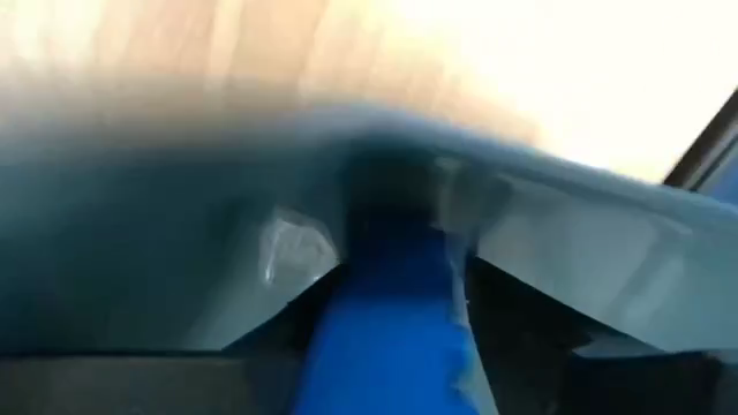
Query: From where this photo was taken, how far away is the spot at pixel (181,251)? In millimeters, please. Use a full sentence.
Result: In this image, the depth of the spot at pixel (181,251) is roughly 109mm.
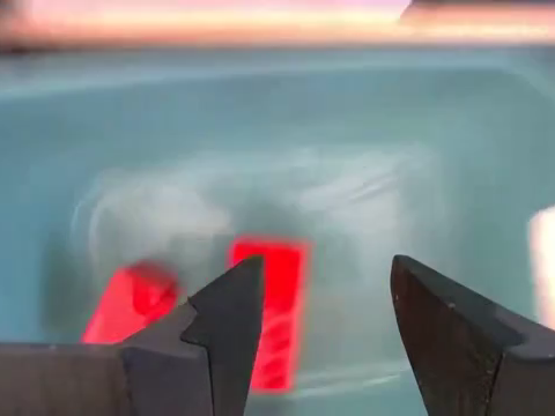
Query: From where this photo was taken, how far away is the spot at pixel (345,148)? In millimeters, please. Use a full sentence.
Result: In this image, the depth of the spot at pixel (345,148) is roughly 174mm.
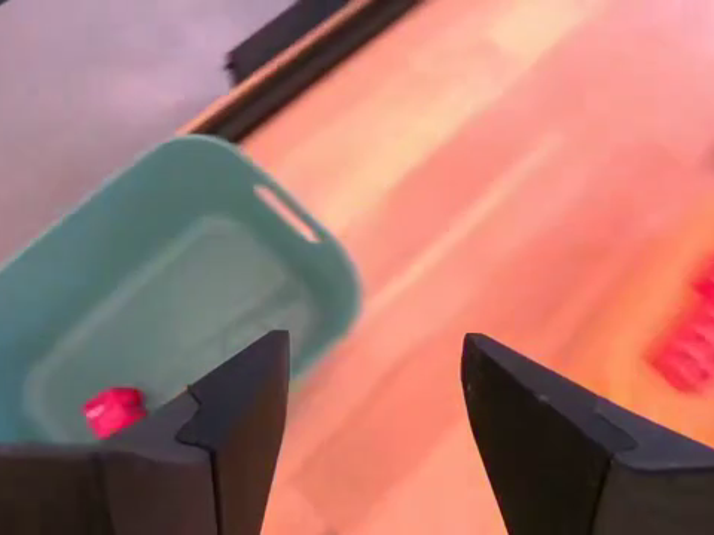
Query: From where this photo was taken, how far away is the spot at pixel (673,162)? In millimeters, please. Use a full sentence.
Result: In this image, the depth of the spot at pixel (673,162) is roughly 386mm.
